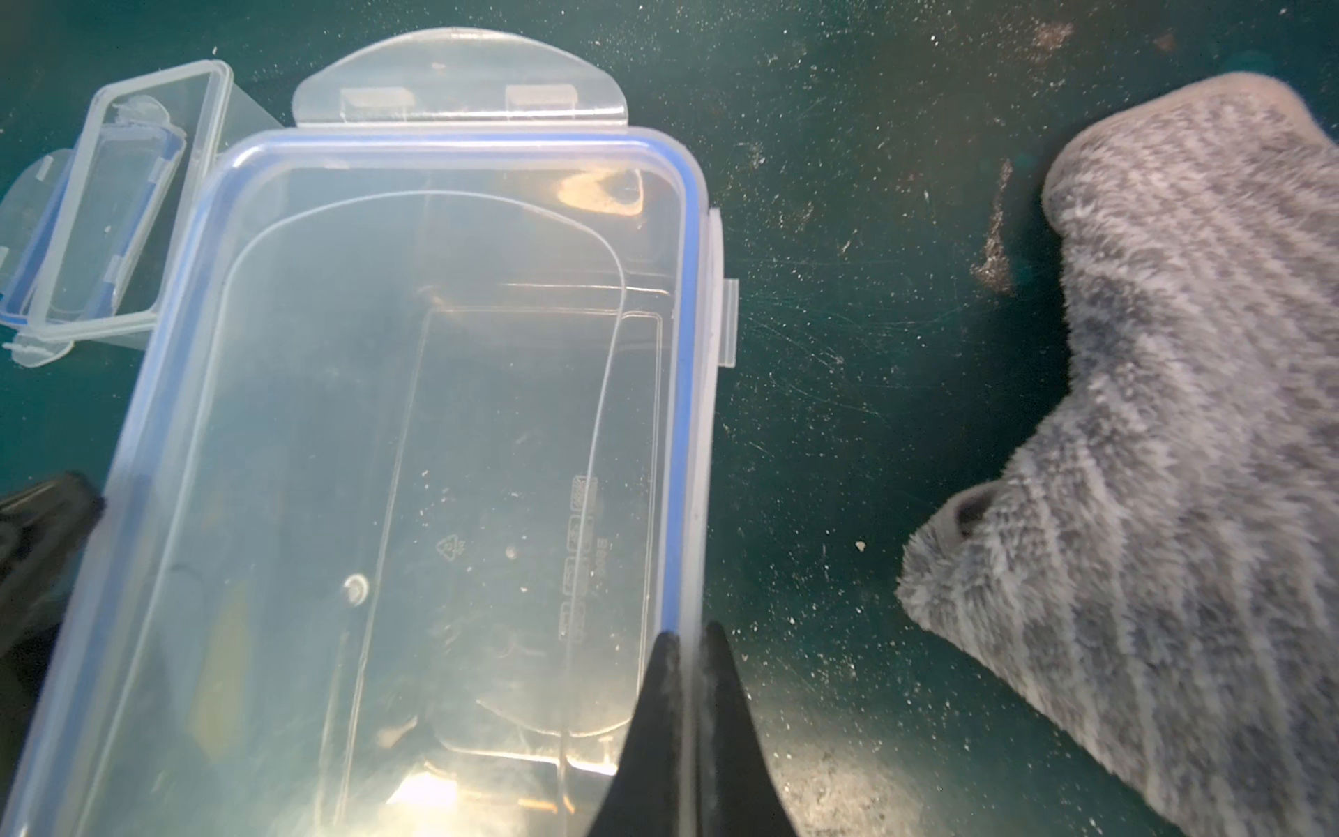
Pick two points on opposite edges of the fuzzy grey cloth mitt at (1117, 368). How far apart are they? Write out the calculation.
Actual span: about 20.0 cm
Endpoints: (1117, 114), (1117, 775)
Span in the image = 775 - 114 = 661 px
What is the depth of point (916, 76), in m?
0.210
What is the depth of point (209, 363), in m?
0.114
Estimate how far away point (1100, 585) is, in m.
0.123
